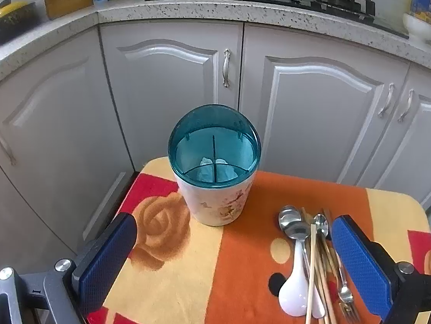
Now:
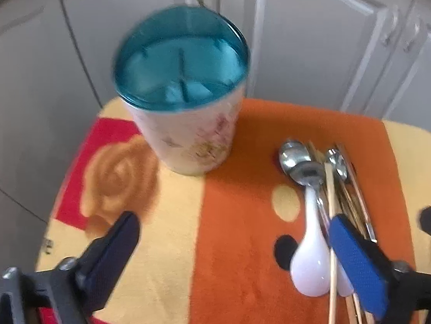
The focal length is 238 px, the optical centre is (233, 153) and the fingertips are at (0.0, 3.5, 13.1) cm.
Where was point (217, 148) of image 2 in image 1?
[234, 210]
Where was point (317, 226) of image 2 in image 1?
[301, 268]
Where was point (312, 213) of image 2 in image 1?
[298, 259]
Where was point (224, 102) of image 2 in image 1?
[243, 182]
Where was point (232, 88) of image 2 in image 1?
[248, 172]
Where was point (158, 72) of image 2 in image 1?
[196, 151]
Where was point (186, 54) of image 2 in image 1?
[216, 140]
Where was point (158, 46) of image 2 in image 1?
[197, 133]
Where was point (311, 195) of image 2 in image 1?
[299, 246]
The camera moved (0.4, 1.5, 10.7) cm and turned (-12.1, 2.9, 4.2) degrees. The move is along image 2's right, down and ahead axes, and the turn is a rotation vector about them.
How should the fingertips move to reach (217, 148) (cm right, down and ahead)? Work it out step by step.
In image 1: (234, 210)
Lens distortion: too large to triangulate
Depth ≈ 23.6 cm
Right of the camera = (x - centre x) · depth / focal length = (217 - 233) · 23.6 / 238 = -1.6 cm
Down from the camera = (y - centre y) · depth / focal length = (148 - 153) · 23.6 / 238 = -0.5 cm
From the fingertips = (right, down, depth) - fingertips = (-1.6, -0.5, 23.6) - (0.0, 3.5, 13.1) = (-1.6, -4.0, 10.5) cm
Between the fingers? no
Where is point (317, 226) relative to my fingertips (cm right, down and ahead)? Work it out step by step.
In image 1: (301, 268)
Lens distortion: too large to triangulate
Depth ≈ 22.4 cm
Right of the camera ≈ 8.6 cm
Down from the camera ≈ 7.4 cm
From the fingertips = (right, down, depth) - fingertips = (8.6, 7.4, 22.4) - (0.0, 3.5, 13.1) = (8.6, 3.9, 9.3) cm
Between the fingers? no
